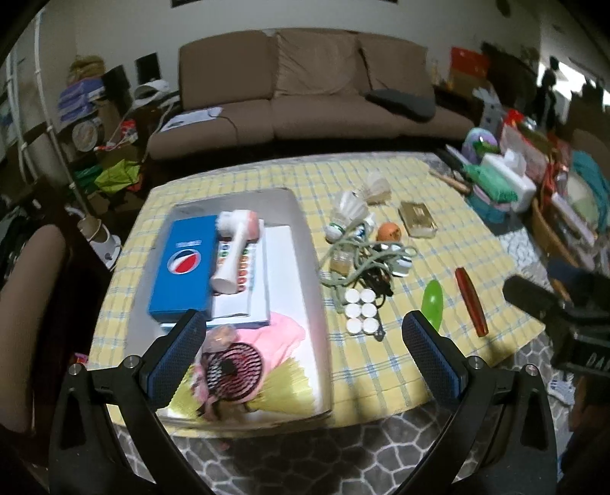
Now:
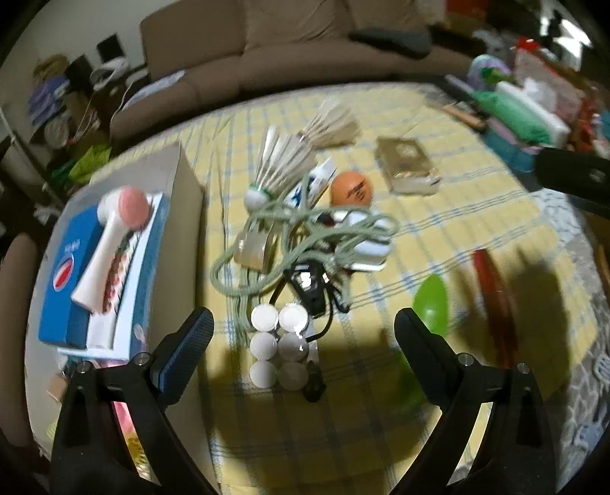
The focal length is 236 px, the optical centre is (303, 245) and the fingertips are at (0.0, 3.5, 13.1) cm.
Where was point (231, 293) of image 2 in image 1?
[330, 283]
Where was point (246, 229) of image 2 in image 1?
[333, 249]
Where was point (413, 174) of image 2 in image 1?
[422, 225]
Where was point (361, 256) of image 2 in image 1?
[397, 267]
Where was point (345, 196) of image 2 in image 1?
[388, 236]
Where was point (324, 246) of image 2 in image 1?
[379, 261]
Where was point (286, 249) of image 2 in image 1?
[357, 262]
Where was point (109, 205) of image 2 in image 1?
[236, 220]
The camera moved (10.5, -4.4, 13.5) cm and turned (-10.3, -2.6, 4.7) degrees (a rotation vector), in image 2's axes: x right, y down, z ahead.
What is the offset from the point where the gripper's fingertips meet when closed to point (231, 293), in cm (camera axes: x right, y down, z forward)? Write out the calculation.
In image 1: (330, 283)
Lens distortion: small
Corrected for the turn = (330, 283) rotated by (10.3, 2.6, -4.7) degrees = (342, 238)
Parallax in x = 342 - 231 = 111 px
Pixels from centre = 342 - 303 = 39 px
Depth = (focal length × move right - pixels from centre × move ahead) / parallax = (236 × 10.5 - 39 × 13.5) / 111 = (2478 - 526.5) / 111 = 1951.5 / 111 = 17.6 cm
Right of the camera ≈ -5.6 cm
Down from the camera ≈ 3.7 cm
Offset = (right, down, depth) - fingertips = (-5.6, 3.7, 17.6) - (0.0, 3.5, 13.1) = (-5.6, 0.2, 4.5) cm
Between the fingers? no
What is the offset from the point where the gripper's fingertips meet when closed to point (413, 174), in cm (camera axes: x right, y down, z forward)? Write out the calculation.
In image 1: (422, 225)
Lens distortion: too large to triangulate
Depth by eye ≈ 20.0 cm
Right of the camera ≈ 10.6 cm
Down from the camera ≈ -6.8 cm
Offset = (right, down, depth) - fingertips = (10.6, -6.8, 20.0) - (0.0, 3.5, 13.1) = (10.6, -10.3, 6.9) cm
Between the fingers? no
